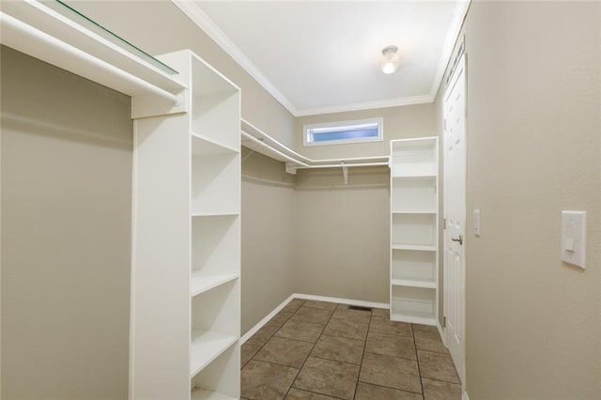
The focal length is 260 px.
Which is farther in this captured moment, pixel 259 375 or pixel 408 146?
pixel 408 146

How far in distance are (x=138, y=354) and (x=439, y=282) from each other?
2.64 m

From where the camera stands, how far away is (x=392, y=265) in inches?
123

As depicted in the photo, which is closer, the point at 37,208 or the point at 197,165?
the point at 37,208

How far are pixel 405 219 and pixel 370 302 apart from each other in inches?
46.3

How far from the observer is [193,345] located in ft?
4.84

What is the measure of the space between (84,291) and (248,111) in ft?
6.34

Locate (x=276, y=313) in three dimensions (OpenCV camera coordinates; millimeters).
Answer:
(-287, 1356, 3100)

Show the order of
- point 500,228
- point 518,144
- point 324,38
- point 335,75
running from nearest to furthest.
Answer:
point 518,144
point 500,228
point 324,38
point 335,75

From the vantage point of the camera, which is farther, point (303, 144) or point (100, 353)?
point (303, 144)

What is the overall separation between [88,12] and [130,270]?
1229mm

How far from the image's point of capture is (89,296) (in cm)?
116

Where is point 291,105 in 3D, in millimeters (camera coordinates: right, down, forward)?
(-121, -1283, 3516)

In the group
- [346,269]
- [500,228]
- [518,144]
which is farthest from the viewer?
[346,269]

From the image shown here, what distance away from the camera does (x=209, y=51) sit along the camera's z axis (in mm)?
1997

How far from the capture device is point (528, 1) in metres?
0.88

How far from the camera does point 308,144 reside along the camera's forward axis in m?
3.74

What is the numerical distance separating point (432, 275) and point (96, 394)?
10.2ft

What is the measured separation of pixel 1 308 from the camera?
886 millimetres

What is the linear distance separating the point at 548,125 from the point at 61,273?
1820 mm

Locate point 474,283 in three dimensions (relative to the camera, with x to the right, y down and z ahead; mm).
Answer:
(1025, 489, 1521)

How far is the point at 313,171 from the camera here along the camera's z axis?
12.0ft

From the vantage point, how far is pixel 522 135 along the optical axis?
94 cm
